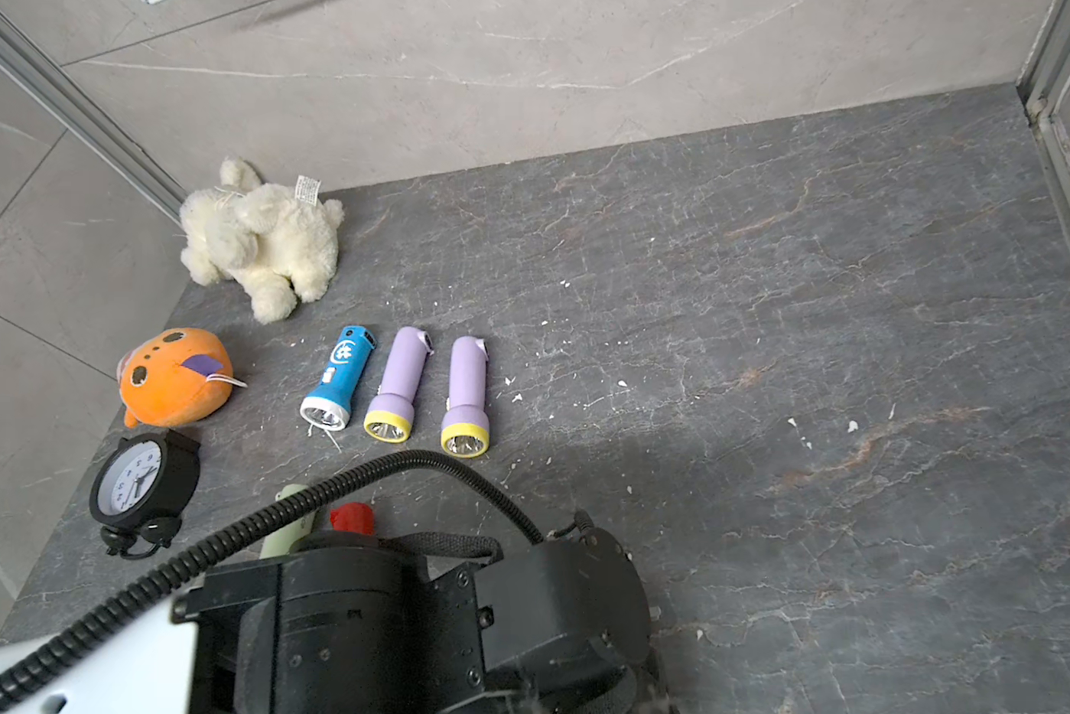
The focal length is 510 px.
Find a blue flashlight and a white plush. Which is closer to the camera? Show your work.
Blue flashlight: pixel (328, 402), depth ~ 54.7 cm
White plush: pixel (261, 239), depth ~ 63.3 cm
Depths: 54.7 < 63.3
Closer: blue flashlight
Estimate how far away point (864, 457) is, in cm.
42.0
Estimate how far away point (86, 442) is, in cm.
73.5
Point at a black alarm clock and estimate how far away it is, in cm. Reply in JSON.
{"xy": [144, 481], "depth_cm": 58.0}
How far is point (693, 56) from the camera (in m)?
0.565
